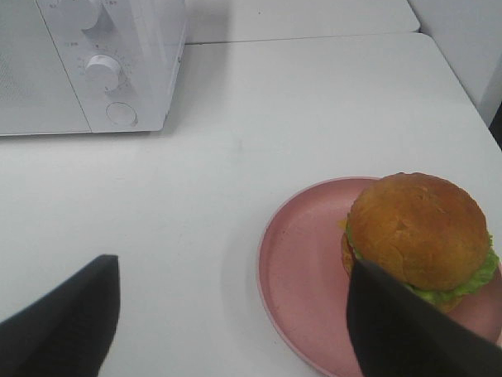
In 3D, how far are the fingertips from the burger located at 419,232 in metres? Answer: 0.218 metres
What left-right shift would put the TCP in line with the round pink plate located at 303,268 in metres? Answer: right by 0.065 metres
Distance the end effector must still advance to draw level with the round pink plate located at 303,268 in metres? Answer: 0.223 metres
